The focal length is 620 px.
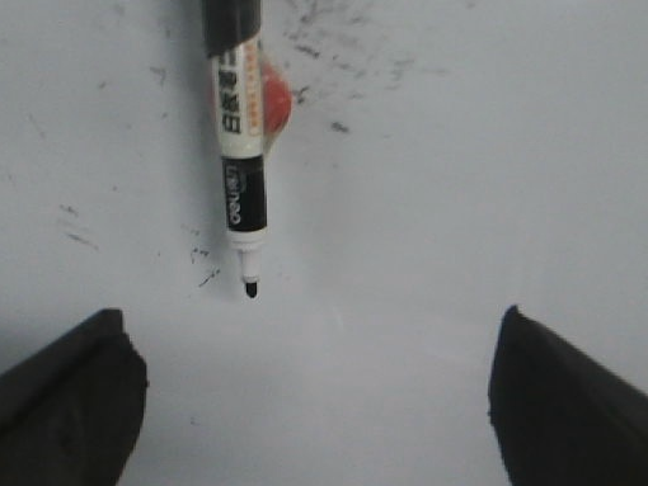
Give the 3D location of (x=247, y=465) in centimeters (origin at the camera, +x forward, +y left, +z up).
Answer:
(31.0, 3.7, -10.8)

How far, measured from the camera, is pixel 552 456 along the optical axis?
0.099m

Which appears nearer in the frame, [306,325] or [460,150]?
[460,150]

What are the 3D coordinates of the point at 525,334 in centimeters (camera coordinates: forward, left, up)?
(11.0, -3.5, -1.6)

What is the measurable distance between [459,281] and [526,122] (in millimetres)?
71

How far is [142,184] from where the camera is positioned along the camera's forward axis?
0.241 meters

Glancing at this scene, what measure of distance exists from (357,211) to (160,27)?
3.92 inches

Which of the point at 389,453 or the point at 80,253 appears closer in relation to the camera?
the point at 80,253

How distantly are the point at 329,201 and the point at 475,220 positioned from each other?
0.059m

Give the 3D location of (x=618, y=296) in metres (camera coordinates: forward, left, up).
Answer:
(0.265, -0.123, -0.022)

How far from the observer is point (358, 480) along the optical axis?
0.313 metres

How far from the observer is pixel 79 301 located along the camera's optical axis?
0.267m

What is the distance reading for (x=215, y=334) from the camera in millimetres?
275

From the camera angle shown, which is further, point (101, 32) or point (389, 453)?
point (389, 453)

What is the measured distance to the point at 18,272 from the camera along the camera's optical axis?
0.259 metres

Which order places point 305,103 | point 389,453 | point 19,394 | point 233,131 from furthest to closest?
point 389,453 → point 305,103 → point 233,131 → point 19,394

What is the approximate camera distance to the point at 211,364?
282 mm

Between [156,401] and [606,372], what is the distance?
23.7cm

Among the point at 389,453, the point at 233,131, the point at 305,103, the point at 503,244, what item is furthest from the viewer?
the point at 389,453

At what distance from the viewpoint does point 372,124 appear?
231mm

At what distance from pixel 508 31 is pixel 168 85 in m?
0.123

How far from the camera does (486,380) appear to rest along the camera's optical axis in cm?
28.4
